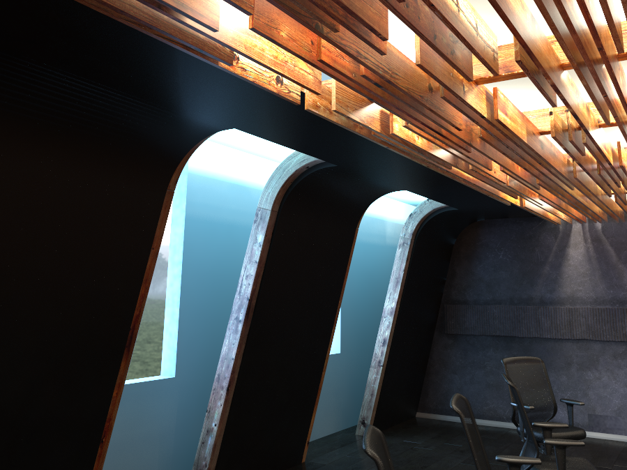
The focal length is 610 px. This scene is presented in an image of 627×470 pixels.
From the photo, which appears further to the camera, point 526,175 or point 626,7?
point 526,175

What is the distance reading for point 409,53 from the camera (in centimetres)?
424

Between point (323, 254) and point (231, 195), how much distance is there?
1.34 meters

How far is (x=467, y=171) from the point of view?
524 centimetres

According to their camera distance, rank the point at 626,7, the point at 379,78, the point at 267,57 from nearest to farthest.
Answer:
the point at 626,7, the point at 267,57, the point at 379,78

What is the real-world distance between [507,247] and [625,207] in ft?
7.50

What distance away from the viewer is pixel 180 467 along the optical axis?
644 cm

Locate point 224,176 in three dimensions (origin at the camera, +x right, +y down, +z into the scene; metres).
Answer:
(-1.03, -0.68, 7.10)

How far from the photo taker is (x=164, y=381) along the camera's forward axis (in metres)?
6.28

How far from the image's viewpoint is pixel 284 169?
19.0ft

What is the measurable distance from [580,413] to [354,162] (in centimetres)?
569

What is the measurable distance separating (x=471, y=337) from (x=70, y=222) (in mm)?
7158

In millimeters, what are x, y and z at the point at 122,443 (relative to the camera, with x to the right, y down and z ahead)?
(-1714, 1847, 5834)

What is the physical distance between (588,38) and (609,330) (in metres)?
7.00

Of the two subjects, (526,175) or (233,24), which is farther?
(526,175)

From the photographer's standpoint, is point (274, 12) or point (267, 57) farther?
point (267, 57)

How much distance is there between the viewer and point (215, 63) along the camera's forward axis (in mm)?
2803

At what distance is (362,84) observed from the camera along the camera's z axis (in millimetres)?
3022

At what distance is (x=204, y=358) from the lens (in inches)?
266

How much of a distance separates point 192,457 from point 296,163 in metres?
3.20

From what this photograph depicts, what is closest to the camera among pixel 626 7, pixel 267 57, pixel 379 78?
pixel 626 7

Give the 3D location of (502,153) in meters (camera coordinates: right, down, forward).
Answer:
(1.41, -0.60, 4.50)

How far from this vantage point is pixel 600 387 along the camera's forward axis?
8720 mm
